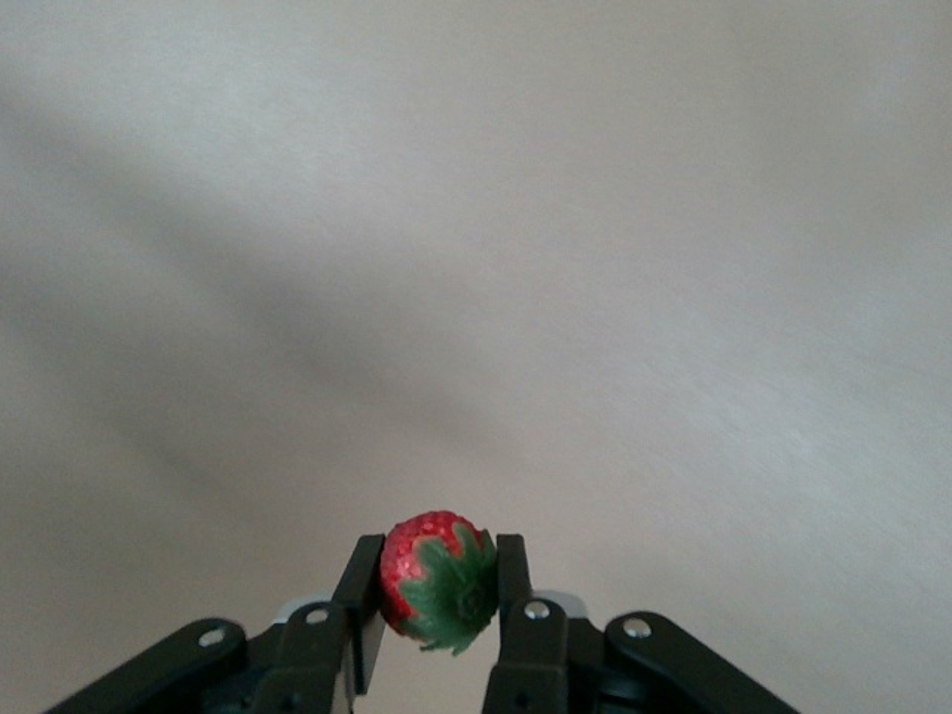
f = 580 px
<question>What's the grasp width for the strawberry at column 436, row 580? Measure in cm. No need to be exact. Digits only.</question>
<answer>3</answer>
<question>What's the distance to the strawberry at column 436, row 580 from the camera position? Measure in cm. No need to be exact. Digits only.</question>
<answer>13</answer>
